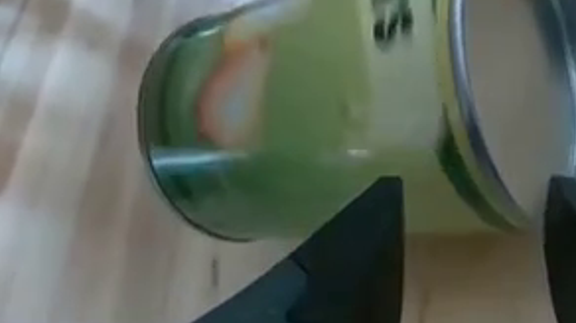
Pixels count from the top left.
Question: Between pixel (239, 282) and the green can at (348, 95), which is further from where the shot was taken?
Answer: Pixel (239, 282)

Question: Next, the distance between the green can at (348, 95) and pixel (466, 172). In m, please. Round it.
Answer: 0.03m

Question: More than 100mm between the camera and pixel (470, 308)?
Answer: Yes

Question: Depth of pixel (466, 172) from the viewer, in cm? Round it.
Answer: 12cm

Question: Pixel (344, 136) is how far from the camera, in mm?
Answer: 132mm

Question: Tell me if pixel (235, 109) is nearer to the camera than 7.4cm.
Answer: No

